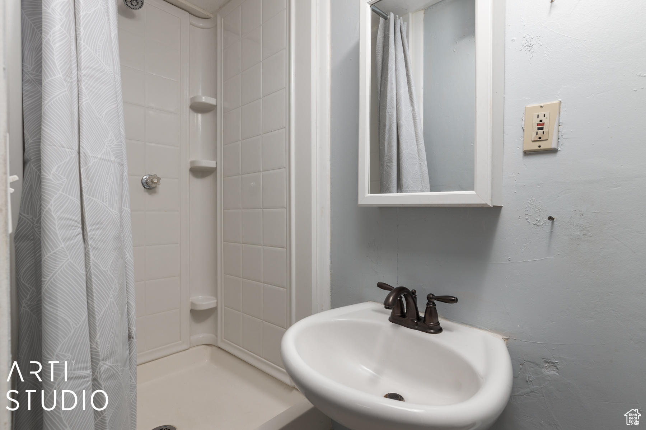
**The white outlet cover plate at pixel (551, 130) length?**
about 10.9 centimeters

**Compared to 18 centimeters, is the white outlet cover plate at pixel (551, 130) wider?**
no

**Give the depth of the bronze faucet at pixel (411, 308) relative to the camera.**
about 95.3 centimeters

